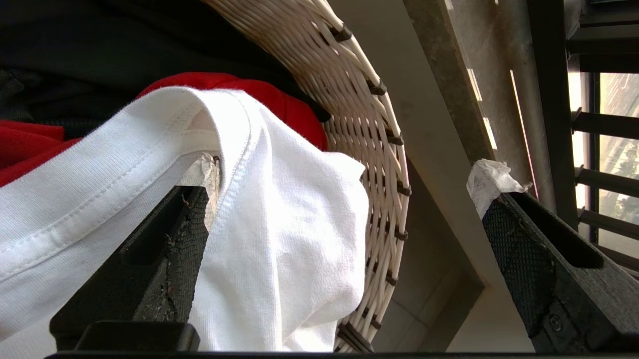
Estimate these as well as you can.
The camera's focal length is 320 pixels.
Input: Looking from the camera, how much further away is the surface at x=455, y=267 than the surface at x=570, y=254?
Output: 944mm, approximately.
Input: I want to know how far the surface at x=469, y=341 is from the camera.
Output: Around 1057mm.
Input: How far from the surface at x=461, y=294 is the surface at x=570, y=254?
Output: 1196mm or so.
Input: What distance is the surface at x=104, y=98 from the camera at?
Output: Around 152mm.
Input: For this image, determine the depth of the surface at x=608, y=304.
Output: I'd say 63mm.
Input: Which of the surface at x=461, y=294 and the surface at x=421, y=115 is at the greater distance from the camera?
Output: The surface at x=461, y=294.
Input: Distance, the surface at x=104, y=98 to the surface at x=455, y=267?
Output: Around 1067mm, point to point.
